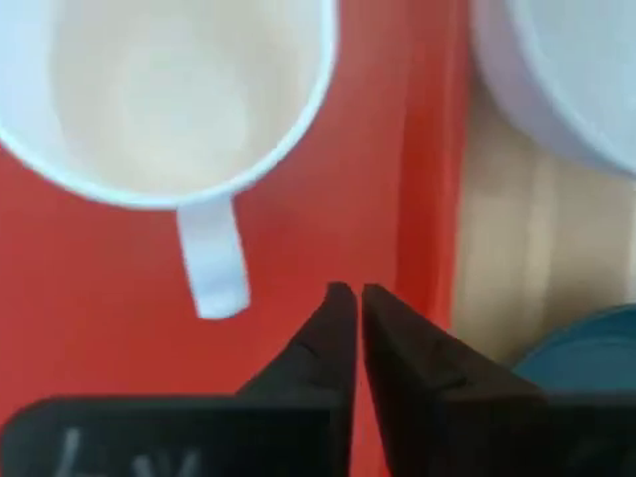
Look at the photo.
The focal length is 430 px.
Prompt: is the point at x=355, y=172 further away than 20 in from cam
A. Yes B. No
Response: B. No

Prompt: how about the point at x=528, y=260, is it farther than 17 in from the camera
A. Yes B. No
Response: B. No

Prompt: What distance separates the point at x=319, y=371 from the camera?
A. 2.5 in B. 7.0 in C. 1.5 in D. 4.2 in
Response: A. 2.5 in

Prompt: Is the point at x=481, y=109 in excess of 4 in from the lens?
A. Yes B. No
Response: A. Yes

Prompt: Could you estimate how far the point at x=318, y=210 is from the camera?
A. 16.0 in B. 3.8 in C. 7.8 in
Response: C. 7.8 in

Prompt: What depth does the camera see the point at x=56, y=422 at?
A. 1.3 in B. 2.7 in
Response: A. 1.3 in

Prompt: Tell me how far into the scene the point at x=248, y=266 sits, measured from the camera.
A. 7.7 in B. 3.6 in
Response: A. 7.7 in

